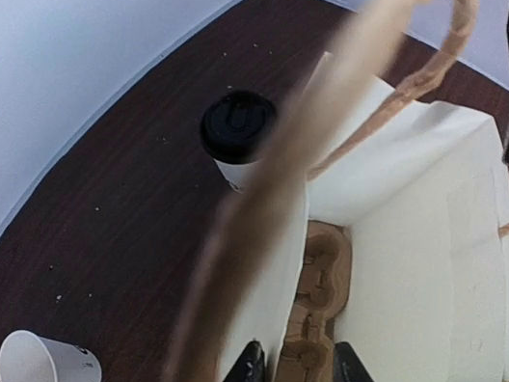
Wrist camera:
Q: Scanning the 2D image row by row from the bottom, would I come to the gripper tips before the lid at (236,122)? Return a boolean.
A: True.
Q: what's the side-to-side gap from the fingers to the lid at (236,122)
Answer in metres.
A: Roughly 0.064 metres to the left.
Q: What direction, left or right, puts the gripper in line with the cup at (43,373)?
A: The answer is left.
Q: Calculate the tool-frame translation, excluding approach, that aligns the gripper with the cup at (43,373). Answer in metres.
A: Move 0.245 metres to the left and 0.164 metres down.
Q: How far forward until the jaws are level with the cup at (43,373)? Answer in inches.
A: The cup at (43,373): 2.1 inches.
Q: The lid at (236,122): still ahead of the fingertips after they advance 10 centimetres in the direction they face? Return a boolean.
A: true
